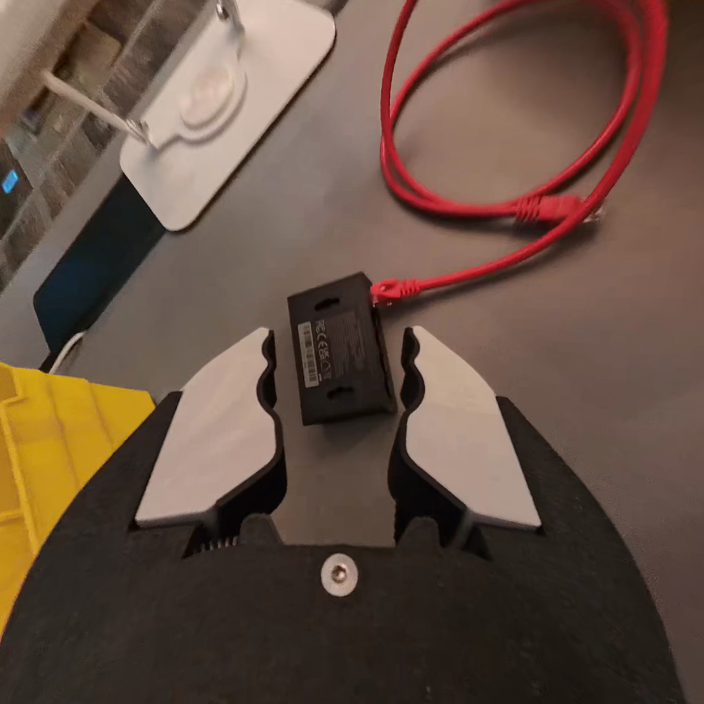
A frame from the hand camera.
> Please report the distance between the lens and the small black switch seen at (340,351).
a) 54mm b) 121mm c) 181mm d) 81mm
c) 181mm
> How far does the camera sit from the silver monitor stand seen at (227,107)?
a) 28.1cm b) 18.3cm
a) 28.1cm
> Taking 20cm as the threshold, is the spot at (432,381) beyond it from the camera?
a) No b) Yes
a) No
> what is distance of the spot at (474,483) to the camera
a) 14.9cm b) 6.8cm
b) 6.8cm
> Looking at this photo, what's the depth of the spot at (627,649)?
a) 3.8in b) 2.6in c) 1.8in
c) 1.8in
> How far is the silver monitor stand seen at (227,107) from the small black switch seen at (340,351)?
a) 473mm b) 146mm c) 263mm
c) 263mm
